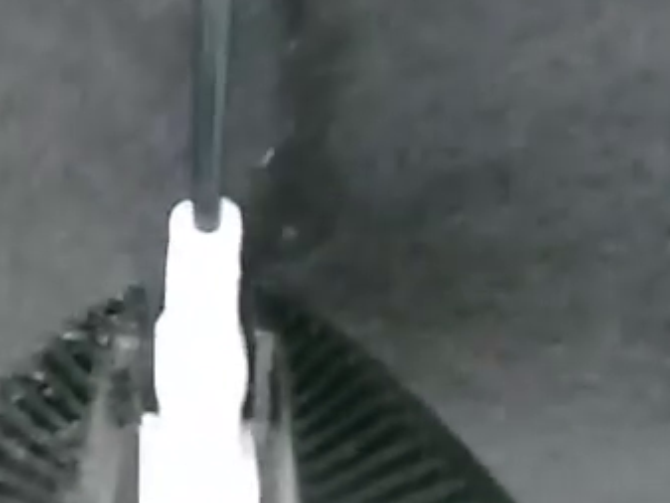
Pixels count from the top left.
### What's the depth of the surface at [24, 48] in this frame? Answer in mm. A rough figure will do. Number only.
102

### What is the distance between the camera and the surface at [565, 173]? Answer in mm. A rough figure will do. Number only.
113

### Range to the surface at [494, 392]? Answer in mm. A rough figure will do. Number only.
143

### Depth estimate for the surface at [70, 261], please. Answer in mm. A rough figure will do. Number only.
127

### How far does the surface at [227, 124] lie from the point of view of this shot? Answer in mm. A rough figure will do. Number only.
109

